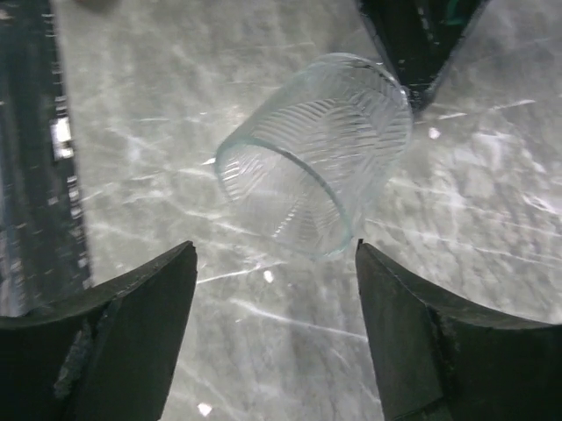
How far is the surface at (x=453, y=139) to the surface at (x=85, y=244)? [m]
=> 0.269
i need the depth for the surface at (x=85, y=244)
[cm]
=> 25.7
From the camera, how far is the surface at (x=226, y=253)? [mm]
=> 240
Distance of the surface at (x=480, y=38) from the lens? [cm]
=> 21.5
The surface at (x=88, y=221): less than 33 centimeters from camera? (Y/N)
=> Y
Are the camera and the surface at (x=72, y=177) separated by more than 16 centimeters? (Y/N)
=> Y
